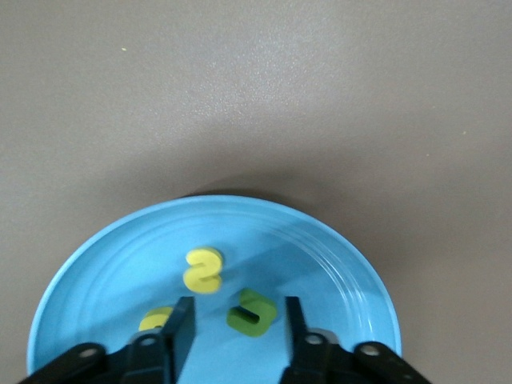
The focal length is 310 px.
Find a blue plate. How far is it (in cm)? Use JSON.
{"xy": [336, 256], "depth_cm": 16.5}
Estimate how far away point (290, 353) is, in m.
0.125
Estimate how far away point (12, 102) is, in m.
0.159
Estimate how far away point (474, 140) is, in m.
0.174
